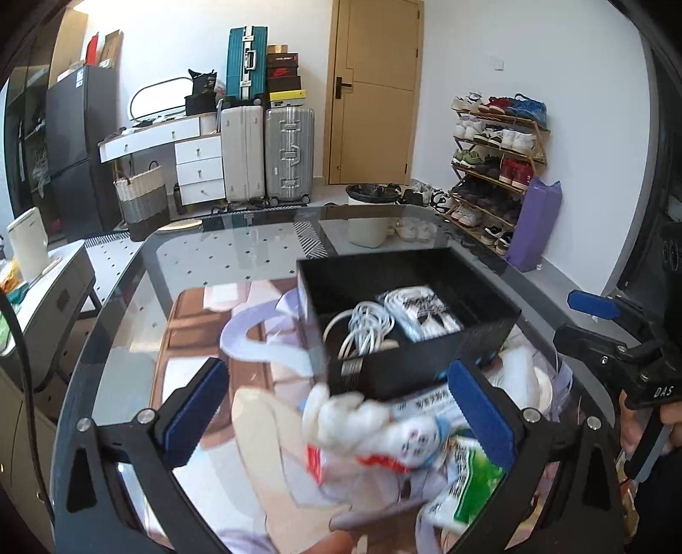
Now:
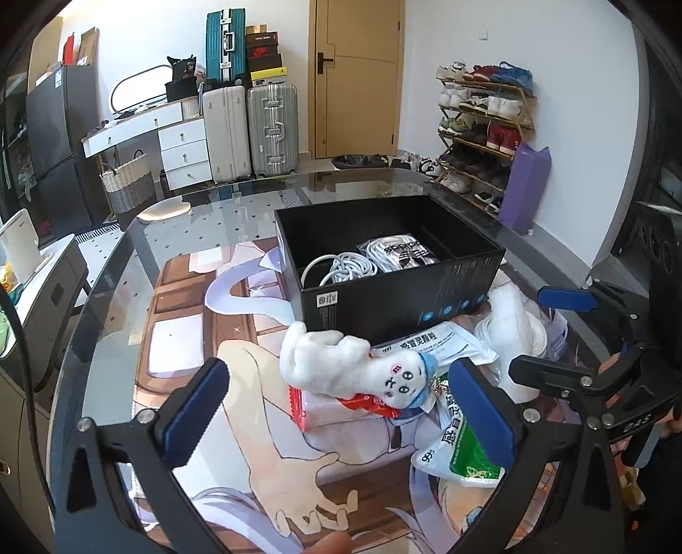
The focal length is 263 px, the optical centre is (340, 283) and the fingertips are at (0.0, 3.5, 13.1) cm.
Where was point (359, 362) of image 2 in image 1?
[379, 430]
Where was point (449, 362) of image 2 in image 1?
[461, 420]
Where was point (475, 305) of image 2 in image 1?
[487, 361]
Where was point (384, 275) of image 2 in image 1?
[407, 344]
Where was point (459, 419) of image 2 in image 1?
[465, 476]
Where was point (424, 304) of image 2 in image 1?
[440, 365]
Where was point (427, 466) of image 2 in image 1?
[433, 518]
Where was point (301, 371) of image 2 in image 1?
[324, 435]
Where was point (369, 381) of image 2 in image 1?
[387, 445]
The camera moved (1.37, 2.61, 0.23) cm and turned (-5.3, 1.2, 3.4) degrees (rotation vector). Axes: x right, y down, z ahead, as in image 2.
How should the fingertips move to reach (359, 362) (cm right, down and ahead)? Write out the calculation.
Same point in image 1: (379, 430)
Lens distortion: too large to triangulate
Estimated depth ~ 13.6 cm
Right of the camera = (x - centre x) * depth / focal length = (359 - 340) * 13.6 / 263 = 1.0 cm
Down from the camera = (y - centre y) * depth / focal length = (362 - 283) * 13.6 / 263 = 4.1 cm
From the fingertips = (right, down, depth) - fingertips = (1.0, 4.1, 13.6) - (0.0, 3.5, 13.1) = (1.0, 0.6, 0.5) cm
Between the fingers? yes
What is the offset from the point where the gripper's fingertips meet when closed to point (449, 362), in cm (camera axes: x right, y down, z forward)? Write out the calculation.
Same point in image 1: (461, 420)
Lens distortion: too large to triangulate
Estimated depth ~ 16.6 cm
Right of the camera ~ 7.6 cm
Down from the camera ~ 5.5 cm
From the fingertips = (right, down, depth) - fingertips = (7.6, 5.5, 16.6) - (0.0, 3.5, 13.1) = (7.6, 2.0, 3.5) cm
Between the fingers? no
